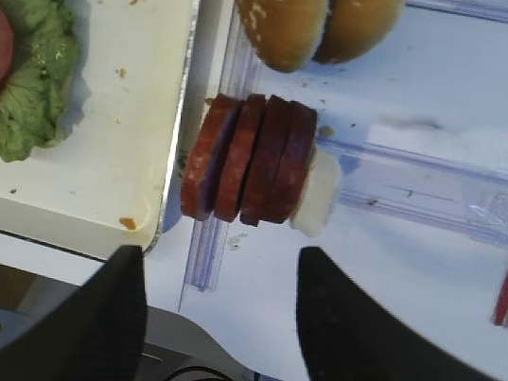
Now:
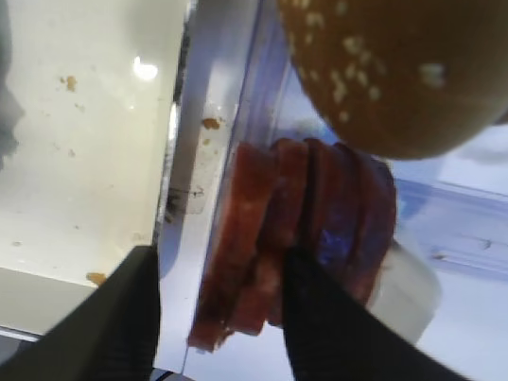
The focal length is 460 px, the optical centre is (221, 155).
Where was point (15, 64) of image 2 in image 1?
[89, 61]
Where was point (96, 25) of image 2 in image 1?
[140, 35]
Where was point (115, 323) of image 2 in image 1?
on the gripper
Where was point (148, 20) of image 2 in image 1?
[172, 31]
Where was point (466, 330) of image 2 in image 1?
[405, 273]
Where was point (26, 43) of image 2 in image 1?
[97, 47]
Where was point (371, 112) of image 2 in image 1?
[265, 27]
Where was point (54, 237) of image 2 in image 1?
[99, 188]
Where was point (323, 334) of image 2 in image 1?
on the gripper
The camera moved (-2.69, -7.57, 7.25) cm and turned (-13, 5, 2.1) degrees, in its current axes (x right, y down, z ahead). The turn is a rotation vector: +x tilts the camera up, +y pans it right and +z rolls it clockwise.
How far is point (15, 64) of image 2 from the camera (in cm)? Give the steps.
Match in image 1: (89, 61)
Lens distortion: small
Without the rotation = (89, 61) rotated by (13, -5, -2.1) degrees = (26, -54)
Disparity in y = -54 - 64 = -118 px
Pixels from centre = -54 - 155 = -209 px
Depth = (focal length * move down - pixels from centre * move ahead) / disparity = (460 * (-7.57) - (-209) * 7.25) / (-118) = (-3482.2 - (-1515.25)) / (-118) = -1966.95 / (-118) = 16.7 cm
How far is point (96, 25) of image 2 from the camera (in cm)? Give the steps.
Match in image 1: (140, 35)
Lens distortion: small
Without the rotation = (140, 35) rotated by (13, -5, -2.1) degrees = (81, -85)
Disparity in y = -85 - 25 = -110 px
Pixels from centre = -85 - 155 = -240 px
Depth = (focal length * move down - pixels from centre * move ahead) / disparity = (460 * (-7.57) - (-240) * 7.25) / (-110) = (-3482.2 - (-1740)) / (-110) = -1742.2 / (-110) = 15.8 cm
